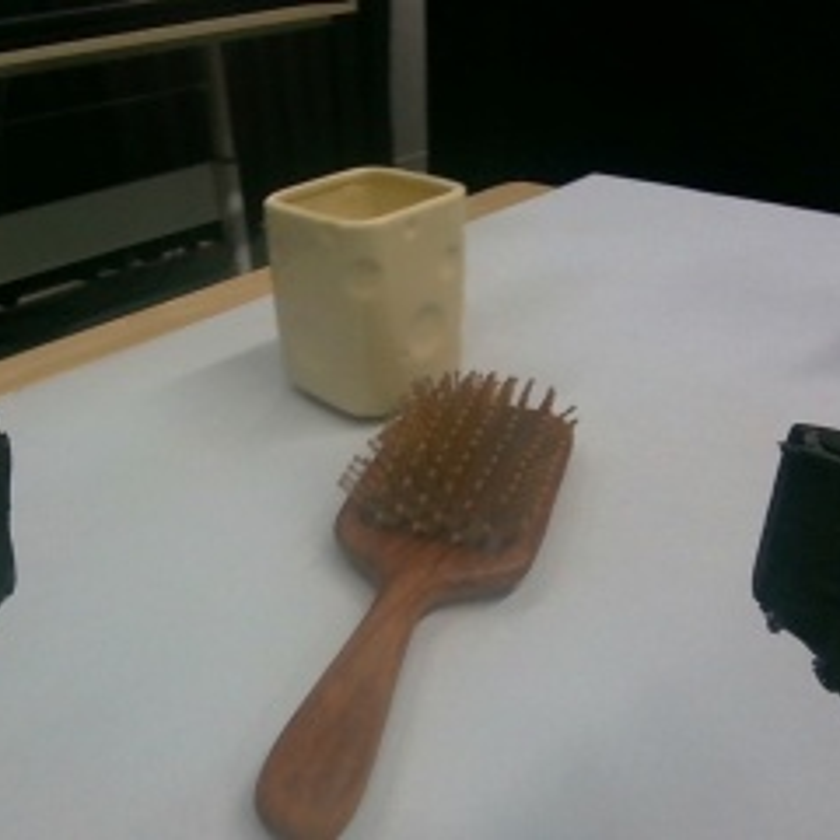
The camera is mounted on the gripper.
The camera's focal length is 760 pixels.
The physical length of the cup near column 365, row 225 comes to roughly 0.141 meters.
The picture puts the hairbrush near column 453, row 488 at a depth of 0.309 meters.
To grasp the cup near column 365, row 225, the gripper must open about 0.098 meters.
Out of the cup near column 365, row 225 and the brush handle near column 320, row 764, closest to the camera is the brush handle.
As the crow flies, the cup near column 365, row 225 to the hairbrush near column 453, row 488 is 0.129 meters.
